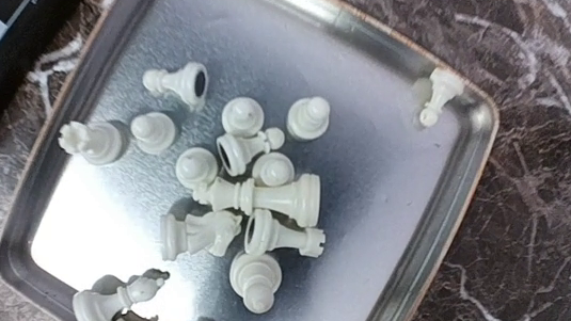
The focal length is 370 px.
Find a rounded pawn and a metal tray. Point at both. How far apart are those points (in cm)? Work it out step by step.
Rounded pawn: pixel (310, 113), depth ≈ 13.3 cm
Metal tray: pixel (276, 42), depth ≈ 14.2 cm
Gap across the image ≈ 3.4 cm
Depth gap = 14.2 − 13.3 = 0.9 cm
Straight-line distance = √(gap across the image² + depth gap²) = √(3.4² + 0.9²) = 3.5 cm
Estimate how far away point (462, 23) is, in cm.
14.6
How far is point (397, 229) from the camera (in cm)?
14.7
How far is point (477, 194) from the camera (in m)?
0.149
